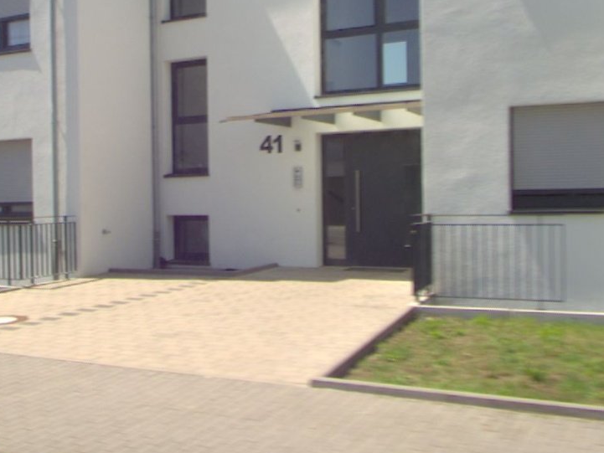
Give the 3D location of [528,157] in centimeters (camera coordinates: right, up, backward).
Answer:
(280, 84, -1100)

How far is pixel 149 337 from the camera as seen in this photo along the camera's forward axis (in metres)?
8.07

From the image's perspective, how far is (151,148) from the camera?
1518cm

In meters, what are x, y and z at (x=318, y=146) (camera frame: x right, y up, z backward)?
(0.26, 1.33, -14.39)

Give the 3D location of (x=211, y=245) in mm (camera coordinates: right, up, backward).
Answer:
(-1674, -344, -15059)

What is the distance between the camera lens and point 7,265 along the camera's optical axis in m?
13.8

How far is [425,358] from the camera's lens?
7.40 m

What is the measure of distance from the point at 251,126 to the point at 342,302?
524 cm

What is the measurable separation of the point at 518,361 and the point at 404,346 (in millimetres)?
1123

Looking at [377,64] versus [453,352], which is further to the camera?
[377,64]

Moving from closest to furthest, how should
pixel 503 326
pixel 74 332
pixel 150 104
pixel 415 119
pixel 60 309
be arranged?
pixel 74 332 → pixel 503 326 → pixel 60 309 → pixel 415 119 → pixel 150 104

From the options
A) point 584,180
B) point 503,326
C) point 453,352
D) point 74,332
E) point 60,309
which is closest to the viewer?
point 453,352

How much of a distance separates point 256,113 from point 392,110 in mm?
3325

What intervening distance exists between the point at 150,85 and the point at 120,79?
1033 millimetres

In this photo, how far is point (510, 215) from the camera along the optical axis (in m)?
10.8

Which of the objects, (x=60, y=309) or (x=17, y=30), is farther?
(x=17, y=30)

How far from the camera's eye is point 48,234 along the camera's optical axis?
1337cm

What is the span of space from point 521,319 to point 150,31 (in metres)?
8.91

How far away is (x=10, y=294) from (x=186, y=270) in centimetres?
443

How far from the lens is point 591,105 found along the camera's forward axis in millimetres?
10768

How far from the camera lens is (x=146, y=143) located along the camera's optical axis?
15.0 metres

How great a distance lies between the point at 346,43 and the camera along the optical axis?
15.8 meters

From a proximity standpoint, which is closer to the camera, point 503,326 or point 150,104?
point 503,326
